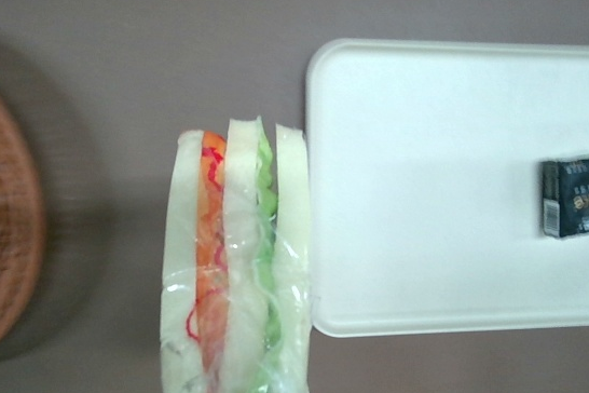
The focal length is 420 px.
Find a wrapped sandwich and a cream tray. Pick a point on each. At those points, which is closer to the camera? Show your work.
Wrapped sandwich: at (240, 294), depth ≈ 10.8 cm
Cream tray: at (429, 185), depth ≈ 38.7 cm
Depths: 10.8 < 38.7
Closer to the camera: wrapped sandwich
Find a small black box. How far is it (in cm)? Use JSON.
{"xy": [577, 197], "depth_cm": 37.6}
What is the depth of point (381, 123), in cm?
37.1
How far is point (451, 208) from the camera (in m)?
0.394
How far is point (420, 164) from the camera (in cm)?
38.2
